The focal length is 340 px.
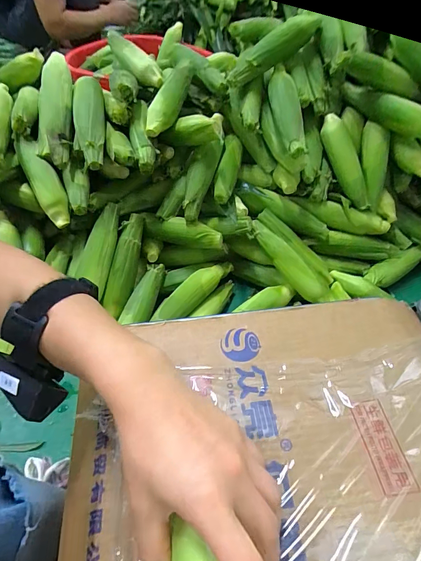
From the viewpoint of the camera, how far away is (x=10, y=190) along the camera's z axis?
2.365 feet

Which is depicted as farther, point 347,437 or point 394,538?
point 347,437

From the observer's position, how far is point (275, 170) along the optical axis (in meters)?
0.764

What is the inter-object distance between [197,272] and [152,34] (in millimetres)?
1281

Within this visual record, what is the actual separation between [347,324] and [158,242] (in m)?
0.476

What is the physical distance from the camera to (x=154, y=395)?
0.224 meters

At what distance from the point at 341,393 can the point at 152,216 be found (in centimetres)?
54.5

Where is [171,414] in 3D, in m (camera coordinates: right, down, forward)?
(-0.025, 0.086, 0.218)

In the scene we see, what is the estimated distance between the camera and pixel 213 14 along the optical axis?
5.797 ft

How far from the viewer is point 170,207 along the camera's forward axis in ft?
2.337

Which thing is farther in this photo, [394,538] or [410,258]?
[410,258]

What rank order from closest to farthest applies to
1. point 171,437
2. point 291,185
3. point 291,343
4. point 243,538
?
point 243,538 → point 171,437 → point 291,343 → point 291,185

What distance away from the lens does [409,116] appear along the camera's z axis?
2.248 feet

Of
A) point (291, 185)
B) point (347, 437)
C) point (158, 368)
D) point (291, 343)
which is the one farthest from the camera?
point (291, 185)

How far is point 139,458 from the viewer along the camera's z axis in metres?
0.212

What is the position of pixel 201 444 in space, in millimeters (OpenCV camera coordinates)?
(-5, 103, 213)

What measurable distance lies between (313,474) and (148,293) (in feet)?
1.602

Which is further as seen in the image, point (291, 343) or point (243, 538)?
point (291, 343)

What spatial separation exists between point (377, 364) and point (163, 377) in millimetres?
230

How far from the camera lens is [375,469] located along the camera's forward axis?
279 millimetres

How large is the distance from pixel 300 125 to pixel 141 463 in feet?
2.252

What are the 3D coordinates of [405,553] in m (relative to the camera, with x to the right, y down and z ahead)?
(0.139, 0.195, 0.241)

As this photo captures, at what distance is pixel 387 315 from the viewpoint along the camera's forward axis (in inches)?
15.12
